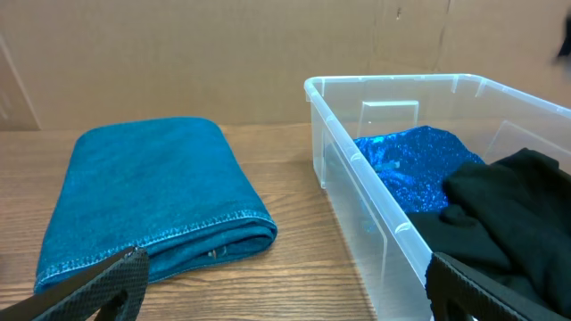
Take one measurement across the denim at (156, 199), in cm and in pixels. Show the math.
Physical size ≈ 21.0 cm
Endpoints: (55, 210), (255, 190)
Size in pixels = √((255 - 55)² + (210 - 190)²) = 201 px
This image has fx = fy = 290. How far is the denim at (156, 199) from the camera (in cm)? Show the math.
Distance from the camera = focal length · physical size / size in pixels = 290 · 21.0 / 201 = 30.3 cm
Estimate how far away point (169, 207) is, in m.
0.29
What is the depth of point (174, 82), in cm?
55.8
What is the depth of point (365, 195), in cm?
20.9
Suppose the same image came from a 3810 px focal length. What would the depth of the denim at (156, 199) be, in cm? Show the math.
Distance from the camera = focal length · physical size / size in pixels = 3810 · 21.0 / 201 = 398.1 cm
